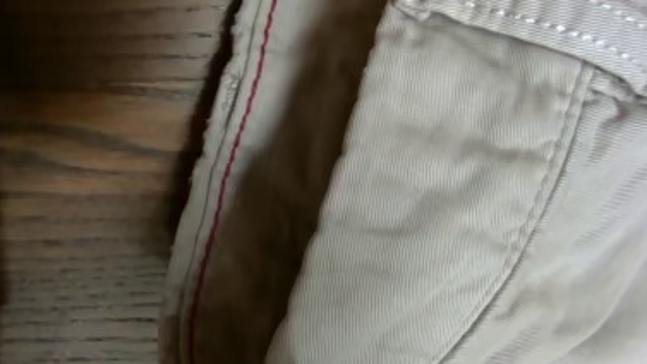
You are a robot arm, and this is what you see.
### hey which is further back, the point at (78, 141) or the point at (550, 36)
The point at (550, 36).

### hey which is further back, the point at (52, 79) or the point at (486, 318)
The point at (486, 318).

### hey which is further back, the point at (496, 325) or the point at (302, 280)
The point at (496, 325).

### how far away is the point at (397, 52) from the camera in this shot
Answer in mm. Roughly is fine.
126 millimetres.

